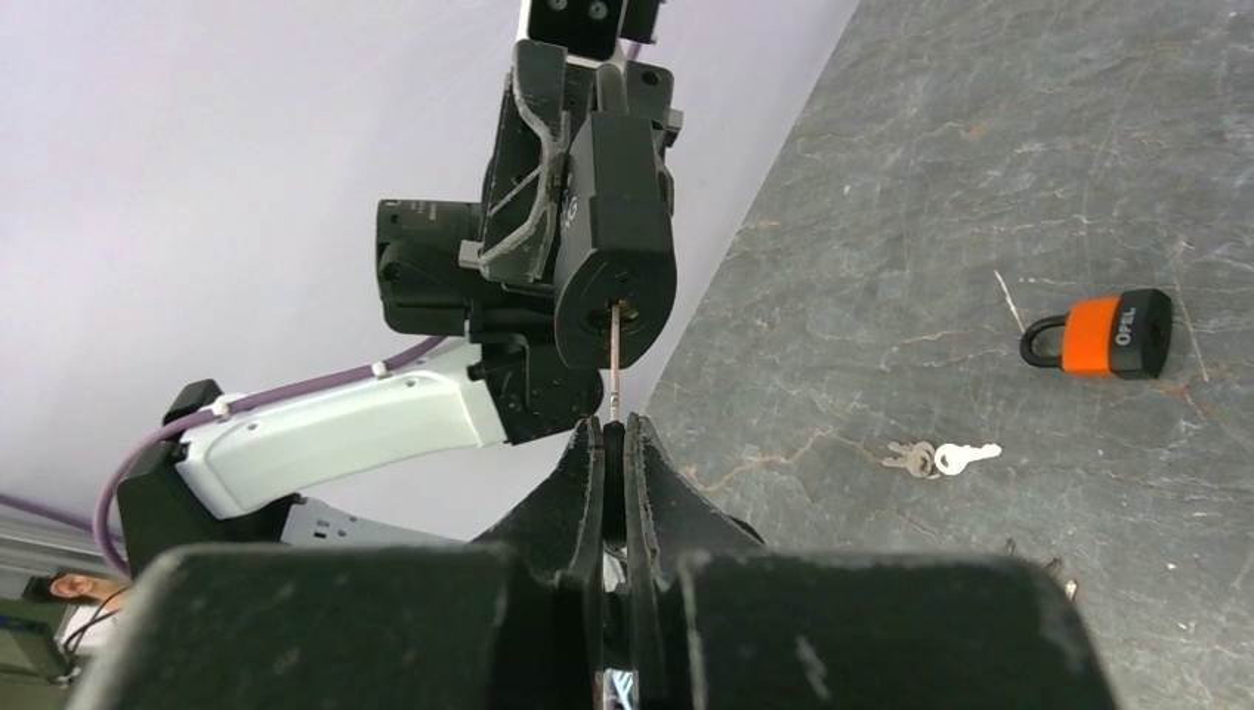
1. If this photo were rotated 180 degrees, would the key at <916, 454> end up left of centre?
yes
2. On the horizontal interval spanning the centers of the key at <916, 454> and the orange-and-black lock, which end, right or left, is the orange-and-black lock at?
right
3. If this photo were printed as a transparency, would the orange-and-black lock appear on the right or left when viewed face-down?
left
